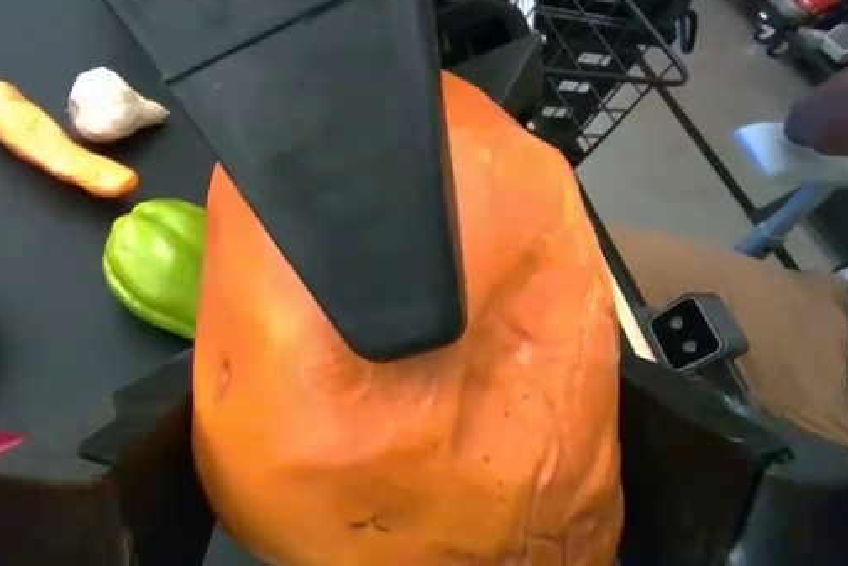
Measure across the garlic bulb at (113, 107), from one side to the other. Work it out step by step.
Actual size ≈ 4.7 cm
Edge pixels: (91, 139), (130, 85)
Size in the image = sqrt((130 - 91)^2 + (139 - 85)^2) = 67 px
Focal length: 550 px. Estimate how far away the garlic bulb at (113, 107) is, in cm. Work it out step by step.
Depth = focal length * actual size / size in the image = 550 * 4.7 / 67 = 38.6 cm
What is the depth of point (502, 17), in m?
0.171
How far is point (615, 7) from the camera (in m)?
0.595
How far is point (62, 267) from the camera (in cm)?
32.3
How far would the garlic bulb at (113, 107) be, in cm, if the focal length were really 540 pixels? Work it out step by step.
Depth = focal length * actual size / size in the image = 540 * 4.7 / 67 = 37.9 cm
